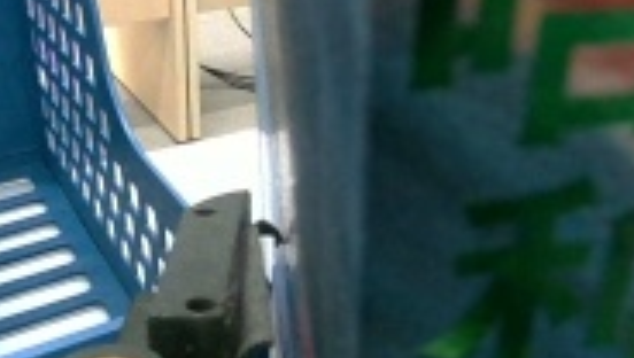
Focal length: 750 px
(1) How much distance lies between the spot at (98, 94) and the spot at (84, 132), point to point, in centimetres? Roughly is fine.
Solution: 4 centimeters.
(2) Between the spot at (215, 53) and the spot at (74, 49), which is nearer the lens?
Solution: The spot at (74, 49).
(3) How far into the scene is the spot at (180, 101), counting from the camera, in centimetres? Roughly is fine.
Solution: 184 centimeters.
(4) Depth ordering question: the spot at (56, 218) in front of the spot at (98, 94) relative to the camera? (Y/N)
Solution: N.
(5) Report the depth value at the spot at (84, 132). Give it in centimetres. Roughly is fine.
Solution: 32 centimeters.
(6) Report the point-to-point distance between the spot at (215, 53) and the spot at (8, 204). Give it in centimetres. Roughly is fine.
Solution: 193 centimeters.
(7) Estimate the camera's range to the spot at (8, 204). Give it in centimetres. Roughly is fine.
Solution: 38 centimeters.
